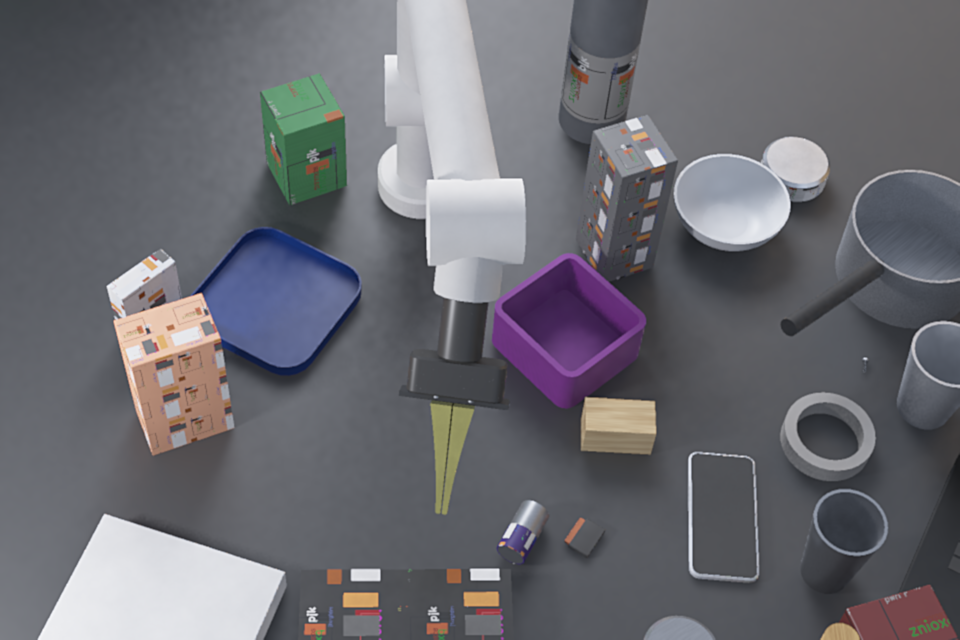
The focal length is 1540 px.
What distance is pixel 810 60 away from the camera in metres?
2.09

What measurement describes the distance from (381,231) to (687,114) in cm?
44.7

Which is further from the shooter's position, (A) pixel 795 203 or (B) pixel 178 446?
(A) pixel 795 203

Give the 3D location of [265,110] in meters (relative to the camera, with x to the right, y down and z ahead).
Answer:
(-0.257, -0.251, 1.840)

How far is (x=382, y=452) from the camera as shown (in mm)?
1705

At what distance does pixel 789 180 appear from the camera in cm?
191.8

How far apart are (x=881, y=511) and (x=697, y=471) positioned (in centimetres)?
21.9

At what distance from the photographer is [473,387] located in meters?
1.48

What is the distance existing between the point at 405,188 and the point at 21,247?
1.528 ft

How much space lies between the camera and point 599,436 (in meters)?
1.69

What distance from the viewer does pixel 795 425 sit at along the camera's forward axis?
5.654 feet

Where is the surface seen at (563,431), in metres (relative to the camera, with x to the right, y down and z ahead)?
(0.094, 0.126, 1.732)

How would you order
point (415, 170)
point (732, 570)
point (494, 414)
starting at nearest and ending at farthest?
point (732, 570) → point (494, 414) → point (415, 170)

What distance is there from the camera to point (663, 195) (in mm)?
1755

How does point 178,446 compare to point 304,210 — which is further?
point 304,210

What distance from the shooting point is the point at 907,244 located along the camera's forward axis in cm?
190.8

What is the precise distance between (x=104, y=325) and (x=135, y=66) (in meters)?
0.42
